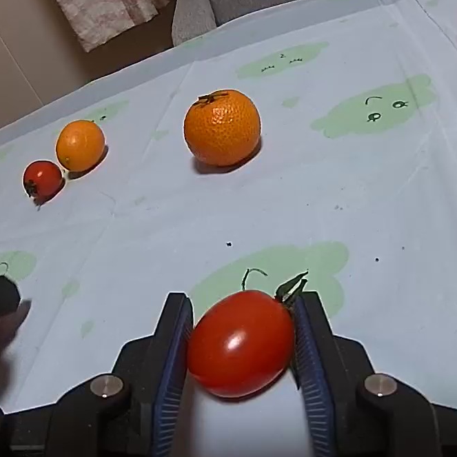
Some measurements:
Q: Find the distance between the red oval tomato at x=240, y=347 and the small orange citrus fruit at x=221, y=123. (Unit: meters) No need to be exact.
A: 0.12
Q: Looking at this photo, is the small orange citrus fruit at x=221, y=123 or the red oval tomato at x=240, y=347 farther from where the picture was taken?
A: small orange citrus fruit
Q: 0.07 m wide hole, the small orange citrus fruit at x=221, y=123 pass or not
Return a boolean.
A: True
